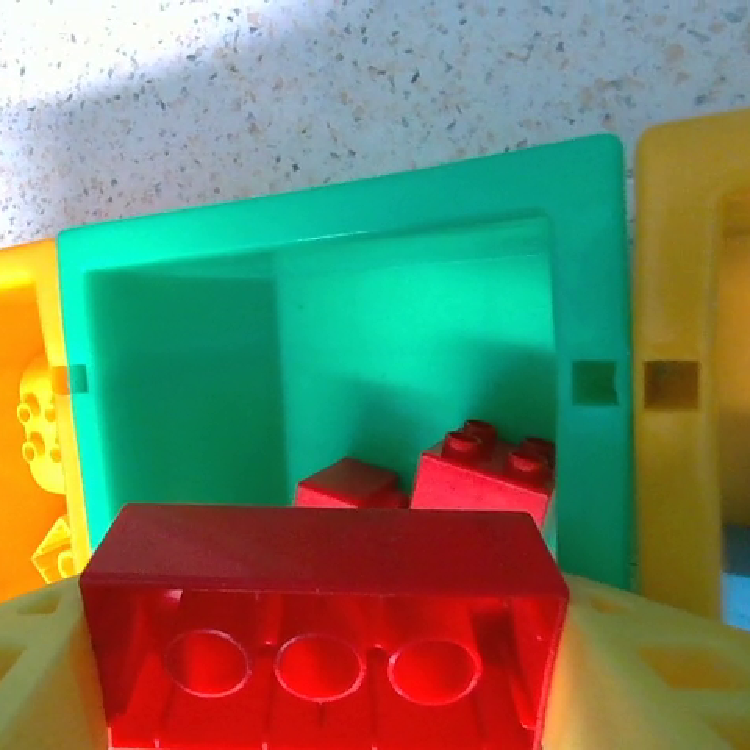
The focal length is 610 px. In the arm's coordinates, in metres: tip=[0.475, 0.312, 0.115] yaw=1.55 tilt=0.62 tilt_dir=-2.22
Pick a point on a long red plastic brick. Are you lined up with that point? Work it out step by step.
Long red plastic brick: pixel (317, 624)
Where the gripper would land if lowered vertically: (325, 608)
Offset right in the image ≈ 0.006 m
Offset up in the image ≈ 0.004 m
Image right, in the arm's axes = (cos(yaw), sin(yaw)) = (cos(1.55), sin(1.55)) = (0.021, 1.000)
Image up, in the arm's axes = (-sin(yaw), cos(yaw)) = (-1.000, 0.021)
Move = offset right · image right + offset up · image up = 0.006 · (0.021, 1.000) + 0.004 · (-1.000, 0.021) = (-0.004, 0.006) m
Goal = tip + move = (0.475, 0.312) + (-0.004, 0.006) = (0.471, 0.318) m
Distance to move = √((-0.004)² + 0.006²) = 0.007 m
Lined up (within 0.02 m)? 0.007 < 0.02, so yes
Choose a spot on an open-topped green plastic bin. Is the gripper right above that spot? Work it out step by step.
Open-topped green plastic bin: pixel (346, 202)
Where the gripper would land if lowered vertically: (325, 608)
Offset right in the image ≈ -0.005 m, ignoring height (the point only appears right of the landing spot because of the viewpoint)
Offset up in the image ≈ 0.063 m
Image right, in the arm's axes = (cos(yaw), sin(yaw)) = (cos(1.55), sin(1.55)) = (0.021, 1.000)
Image up, in the arm's axes = (-sin(yaw), cos(yaw)) = (-1.000, 0.021)
Move = offset right · image right + offset up · image up = -0.005 · (0.021, 1.000) + 0.063 · (-1.000, 0.021) = (-0.063, -0.004) m
Goal = tip + move = (0.475, 0.312) + (-0.063, -0.004) = (0.412, 0.308) m
Distance to move = √((-0.063)² + (-0.004)²) = 0.063 m
Lined up (within 0.02 m)? 0.063 ≥ 0.02, so no
